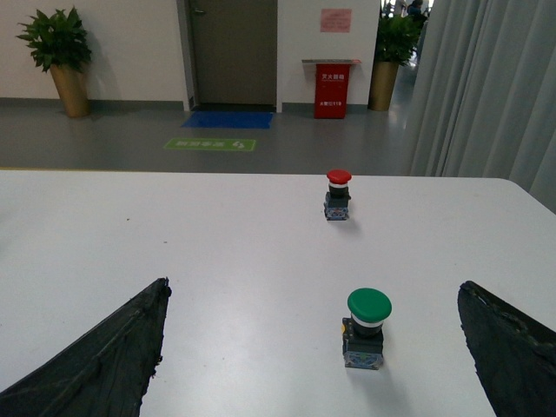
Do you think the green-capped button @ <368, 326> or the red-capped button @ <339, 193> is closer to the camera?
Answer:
the green-capped button
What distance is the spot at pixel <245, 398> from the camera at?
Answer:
30.2 centimetres
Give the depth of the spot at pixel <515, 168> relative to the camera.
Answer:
105.2 centimetres
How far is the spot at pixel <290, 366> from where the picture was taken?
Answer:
32.9 centimetres
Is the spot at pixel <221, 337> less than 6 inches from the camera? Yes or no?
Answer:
no
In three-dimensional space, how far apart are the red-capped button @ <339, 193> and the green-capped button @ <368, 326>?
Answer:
27.0 centimetres
